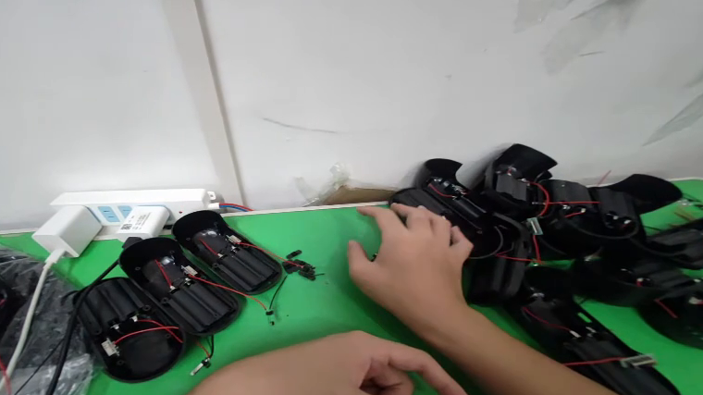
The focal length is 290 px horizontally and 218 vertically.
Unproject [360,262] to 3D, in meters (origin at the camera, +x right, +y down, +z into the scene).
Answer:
(0.006, 0.081, 0.278)

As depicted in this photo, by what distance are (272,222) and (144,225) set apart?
0.15 meters

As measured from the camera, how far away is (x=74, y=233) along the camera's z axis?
264mm

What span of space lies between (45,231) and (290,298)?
274 millimetres

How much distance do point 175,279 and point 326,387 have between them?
19.4 cm

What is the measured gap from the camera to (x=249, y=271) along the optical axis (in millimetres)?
273

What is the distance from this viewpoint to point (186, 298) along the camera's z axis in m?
0.24

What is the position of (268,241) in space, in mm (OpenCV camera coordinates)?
(-101, 71, 337)

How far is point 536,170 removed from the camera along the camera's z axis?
0.45 metres

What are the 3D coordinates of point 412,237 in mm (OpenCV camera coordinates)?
(52, 48, 279)

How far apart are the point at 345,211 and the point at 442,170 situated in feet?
0.51

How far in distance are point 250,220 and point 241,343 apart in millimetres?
186

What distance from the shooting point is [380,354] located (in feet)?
0.64

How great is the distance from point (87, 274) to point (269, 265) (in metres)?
0.21

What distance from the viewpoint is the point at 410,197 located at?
394mm

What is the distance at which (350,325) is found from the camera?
280 mm

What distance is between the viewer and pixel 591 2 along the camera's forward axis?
328mm

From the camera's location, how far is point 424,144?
1.372 feet
